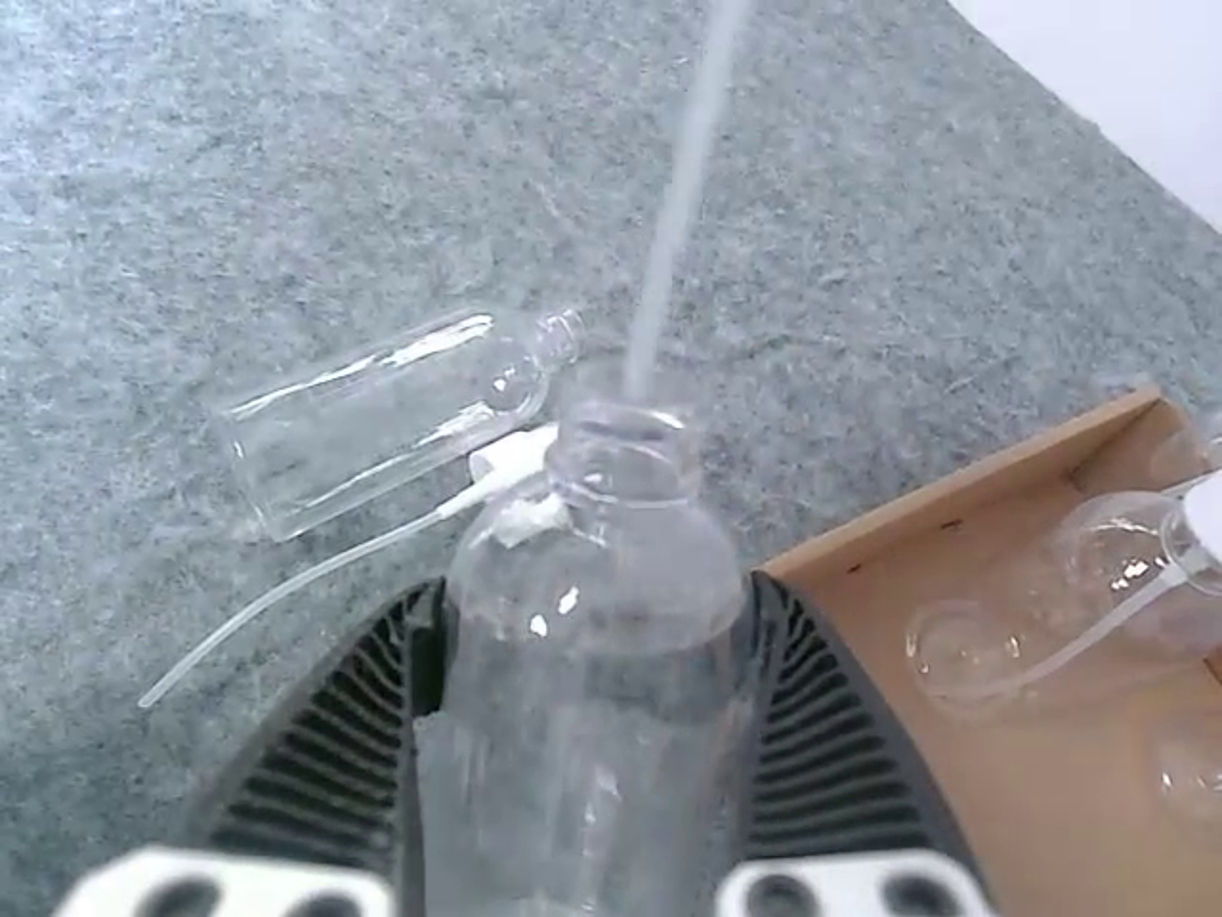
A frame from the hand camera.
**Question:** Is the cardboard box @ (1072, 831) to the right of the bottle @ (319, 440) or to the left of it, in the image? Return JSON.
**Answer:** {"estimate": "right"}

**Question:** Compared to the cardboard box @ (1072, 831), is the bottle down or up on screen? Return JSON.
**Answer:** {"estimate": "up"}

